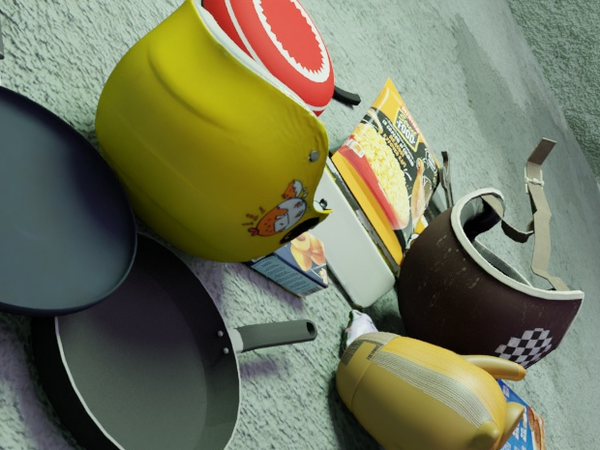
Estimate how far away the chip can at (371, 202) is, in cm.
122.8
